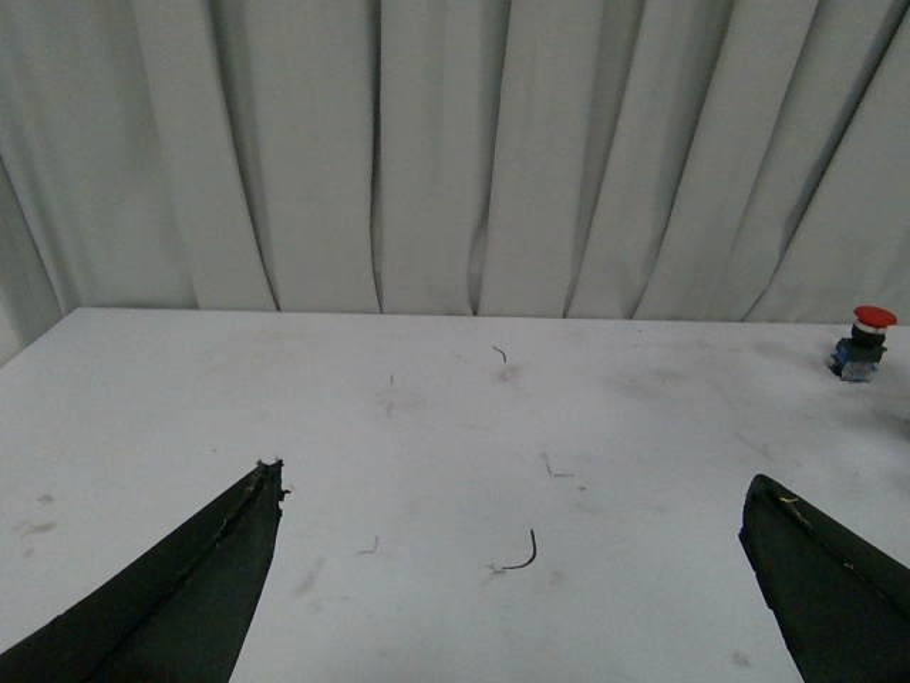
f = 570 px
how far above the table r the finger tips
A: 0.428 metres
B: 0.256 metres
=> B
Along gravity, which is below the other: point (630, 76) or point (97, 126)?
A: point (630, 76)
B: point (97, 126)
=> B
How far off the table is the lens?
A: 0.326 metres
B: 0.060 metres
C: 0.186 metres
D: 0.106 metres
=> A
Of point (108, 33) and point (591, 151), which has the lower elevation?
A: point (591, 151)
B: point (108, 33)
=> A
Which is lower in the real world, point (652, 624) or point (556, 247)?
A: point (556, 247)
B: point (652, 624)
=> B
